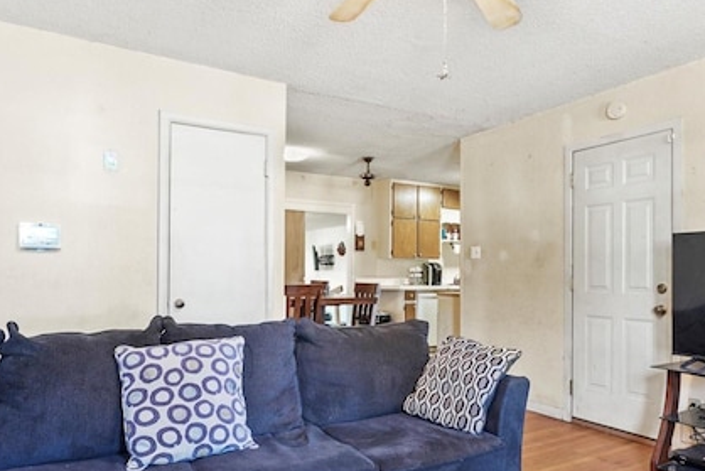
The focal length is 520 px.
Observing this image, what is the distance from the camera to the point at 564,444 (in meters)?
3.30

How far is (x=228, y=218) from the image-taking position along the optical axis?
3657mm

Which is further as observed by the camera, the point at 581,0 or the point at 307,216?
the point at 307,216

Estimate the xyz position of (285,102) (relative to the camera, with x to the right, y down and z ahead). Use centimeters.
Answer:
(-48, -98, 401)

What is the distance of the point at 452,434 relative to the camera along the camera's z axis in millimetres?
2142

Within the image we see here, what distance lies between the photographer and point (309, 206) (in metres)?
6.83

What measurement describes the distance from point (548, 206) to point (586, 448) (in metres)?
1.86

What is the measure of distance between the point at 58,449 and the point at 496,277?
362cm

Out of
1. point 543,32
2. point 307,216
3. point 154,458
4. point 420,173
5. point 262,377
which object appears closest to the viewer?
point 154,458

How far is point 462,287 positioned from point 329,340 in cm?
274

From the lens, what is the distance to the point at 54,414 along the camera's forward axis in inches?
75.8

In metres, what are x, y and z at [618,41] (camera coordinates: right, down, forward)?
(1.52, -1.10, 2.98)

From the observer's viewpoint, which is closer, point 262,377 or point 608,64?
point 262,377

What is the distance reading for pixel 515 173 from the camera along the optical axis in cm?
447

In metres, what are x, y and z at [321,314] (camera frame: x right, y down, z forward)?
(-0.26, 0.69, 4.45)

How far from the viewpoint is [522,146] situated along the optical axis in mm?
4428

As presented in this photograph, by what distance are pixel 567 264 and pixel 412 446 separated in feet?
8.14

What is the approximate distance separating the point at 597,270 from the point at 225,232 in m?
2.68

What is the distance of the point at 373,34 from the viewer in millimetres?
3021

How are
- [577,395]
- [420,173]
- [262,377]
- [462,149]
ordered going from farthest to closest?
[420,173], [462,149], [577,395], [262,377]

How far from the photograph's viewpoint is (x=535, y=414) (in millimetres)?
4083

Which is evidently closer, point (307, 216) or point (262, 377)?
point (262, 377)

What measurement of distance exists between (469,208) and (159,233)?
2.81 metres
